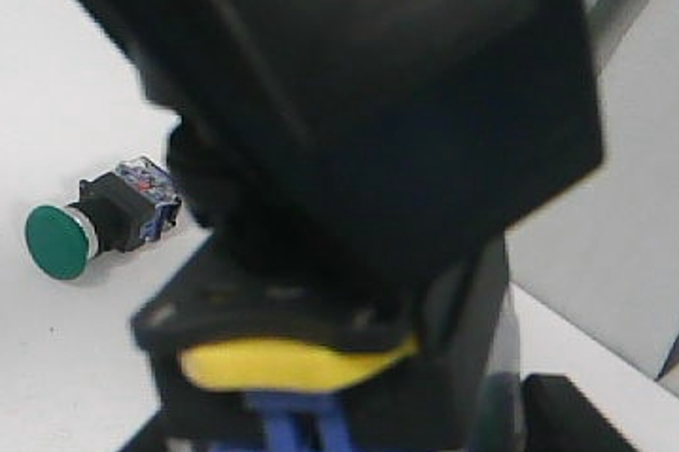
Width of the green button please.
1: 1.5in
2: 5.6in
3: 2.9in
1
